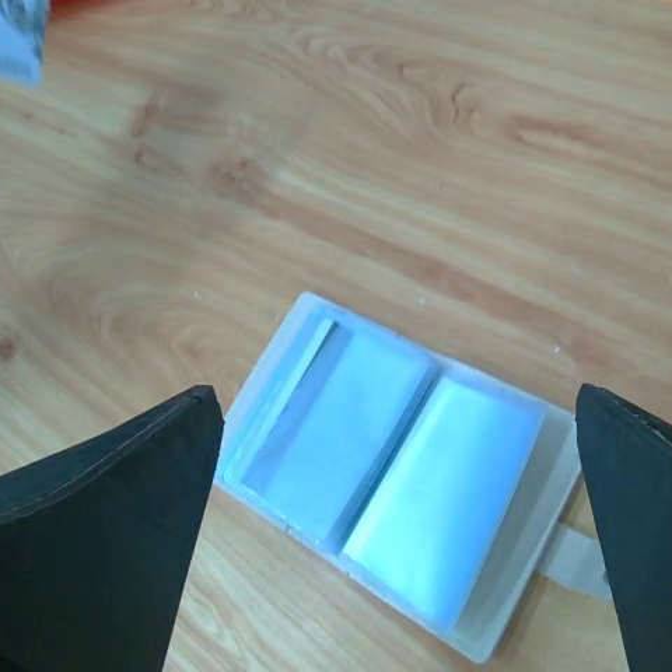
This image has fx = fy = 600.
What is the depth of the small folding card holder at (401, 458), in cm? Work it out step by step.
Real size ≈ 10.4 cm
Edge pixels: (361, 581), (498, 380)
Size in pixels = sqrt((498 - 361)^2 + (581 - 380)^2) = 243 px
Distance from the camera = focal length * real size / size in pixels = 600 * 10.4 / 243 = 25.7 cm
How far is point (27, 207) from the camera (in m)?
0.390
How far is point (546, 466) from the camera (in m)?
0.251
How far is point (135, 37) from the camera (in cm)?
42.5
